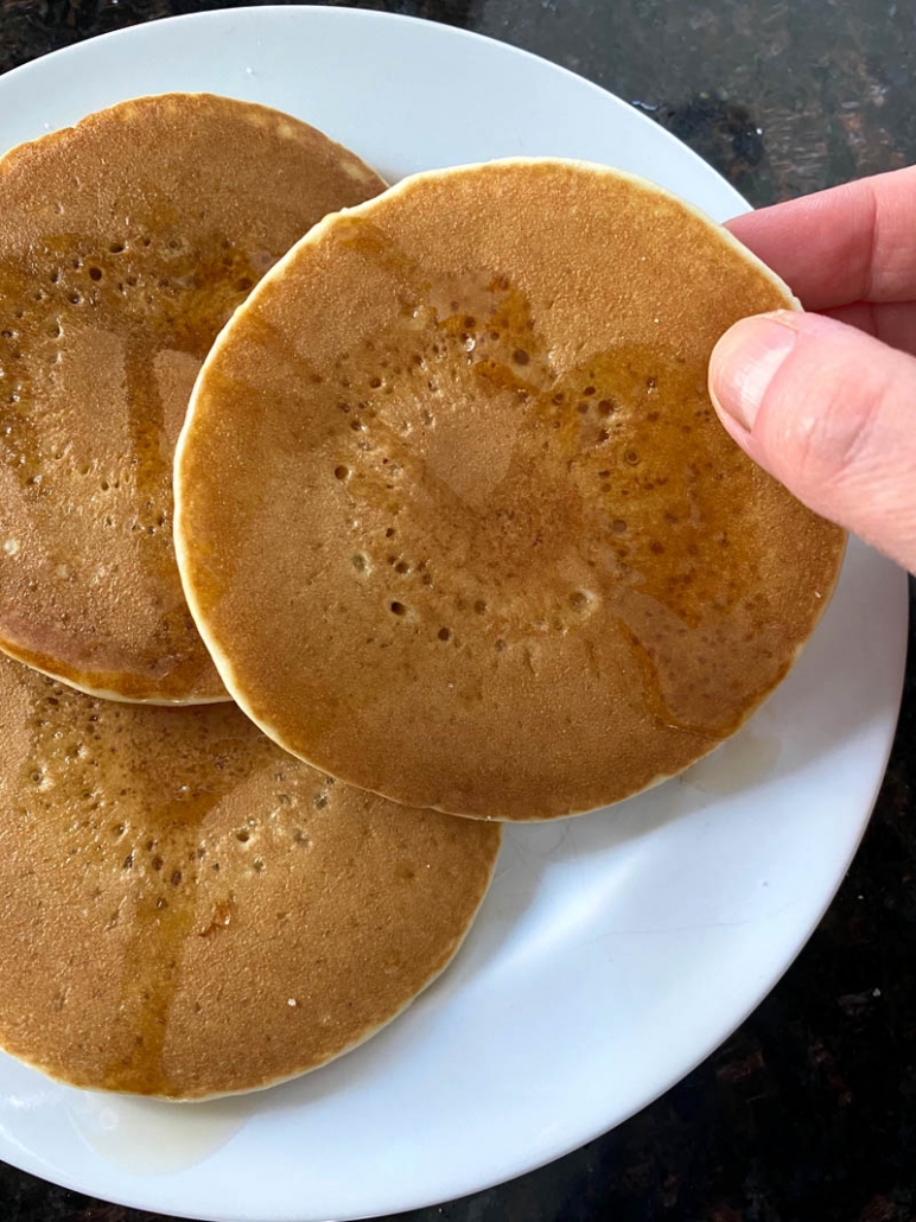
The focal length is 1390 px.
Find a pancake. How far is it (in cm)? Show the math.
Position in the image: (494, 497)
Edges: (459, 170), (528, 815)
Size in the image = sqrt((528 - 459)**2 + (815 - 170)**2) = 649 px
Actual size ~ 10.3 cm
Depth = focal length * actual size / size in the image = 1390 * 10.3 / 649 = 22.1 cm
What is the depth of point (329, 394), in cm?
21.8
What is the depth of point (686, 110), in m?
0.29
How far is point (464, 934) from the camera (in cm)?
23.8
